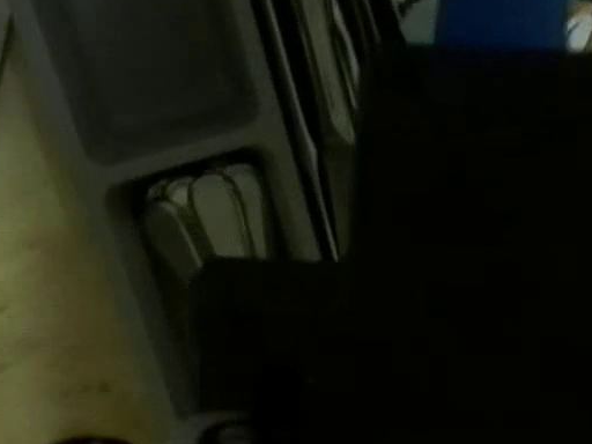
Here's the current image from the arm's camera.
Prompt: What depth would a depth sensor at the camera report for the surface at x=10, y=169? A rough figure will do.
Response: around 322 mm

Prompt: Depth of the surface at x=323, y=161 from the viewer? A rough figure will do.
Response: around 311 mm

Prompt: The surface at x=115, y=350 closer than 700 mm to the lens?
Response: yes

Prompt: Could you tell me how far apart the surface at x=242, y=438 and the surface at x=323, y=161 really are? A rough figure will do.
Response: around 200 mm

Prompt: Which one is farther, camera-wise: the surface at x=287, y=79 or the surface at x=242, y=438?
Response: the surface at x=287, y=79

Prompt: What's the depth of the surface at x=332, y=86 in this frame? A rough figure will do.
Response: around 303 mm

